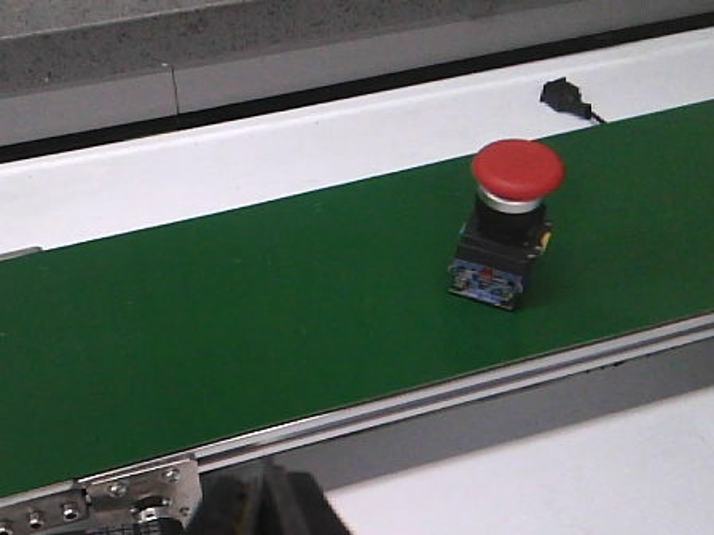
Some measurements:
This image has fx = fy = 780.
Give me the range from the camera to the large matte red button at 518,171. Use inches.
13.0

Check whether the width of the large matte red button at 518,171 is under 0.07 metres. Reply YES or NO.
YES

